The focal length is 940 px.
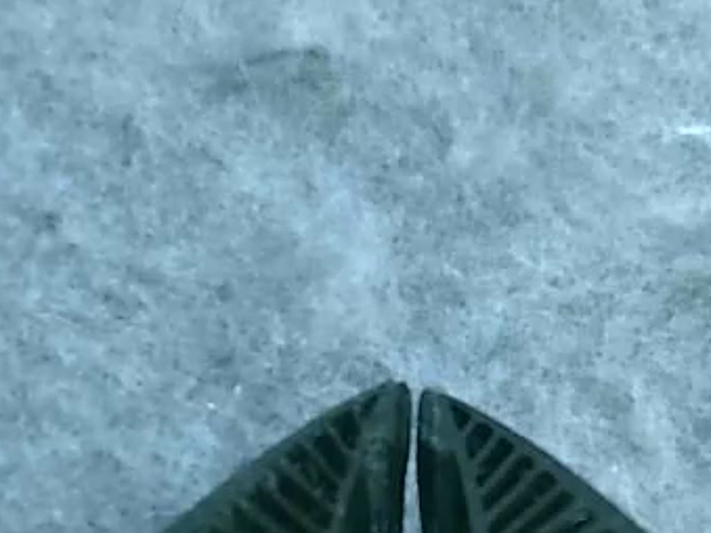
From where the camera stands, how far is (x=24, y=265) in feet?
0.476

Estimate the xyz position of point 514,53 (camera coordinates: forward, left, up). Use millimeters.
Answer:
(137, -23, 31)

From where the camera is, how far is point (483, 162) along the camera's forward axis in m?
0.136

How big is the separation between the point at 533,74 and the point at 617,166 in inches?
0.73

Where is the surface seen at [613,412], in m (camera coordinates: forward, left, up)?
(0.128, -0.036, -0.020)

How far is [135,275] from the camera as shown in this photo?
0.467ft

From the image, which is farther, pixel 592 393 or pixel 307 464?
pixel 592 393

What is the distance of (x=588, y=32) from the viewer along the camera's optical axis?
0.443 feet

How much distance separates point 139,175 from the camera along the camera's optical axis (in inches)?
5.67

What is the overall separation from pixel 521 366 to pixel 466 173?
0.029m

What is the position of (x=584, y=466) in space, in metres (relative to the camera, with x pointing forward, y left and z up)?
(0.128, -0.031, -0.028)

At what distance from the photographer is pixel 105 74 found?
14.7 centimetres

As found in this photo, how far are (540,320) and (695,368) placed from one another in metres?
0.023

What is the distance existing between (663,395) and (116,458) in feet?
0.253

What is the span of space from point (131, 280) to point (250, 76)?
0.034 meters

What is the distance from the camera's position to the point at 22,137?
0.147 meters

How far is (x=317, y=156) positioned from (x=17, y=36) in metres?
0.049

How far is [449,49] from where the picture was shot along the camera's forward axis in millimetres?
138

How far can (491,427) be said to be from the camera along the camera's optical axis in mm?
113

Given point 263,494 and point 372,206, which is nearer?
point 263,494
